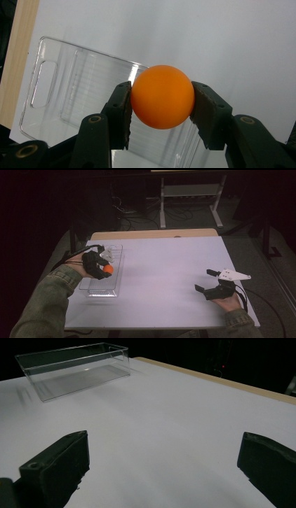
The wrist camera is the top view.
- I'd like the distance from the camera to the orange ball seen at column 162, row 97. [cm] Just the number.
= 7.2
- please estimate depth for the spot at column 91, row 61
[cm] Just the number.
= 28.8
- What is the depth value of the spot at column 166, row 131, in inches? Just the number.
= 9.9
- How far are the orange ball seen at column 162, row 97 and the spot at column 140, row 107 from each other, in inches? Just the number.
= 0.5
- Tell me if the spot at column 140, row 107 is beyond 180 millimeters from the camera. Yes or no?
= no
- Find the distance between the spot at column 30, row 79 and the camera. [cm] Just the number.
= 33.1
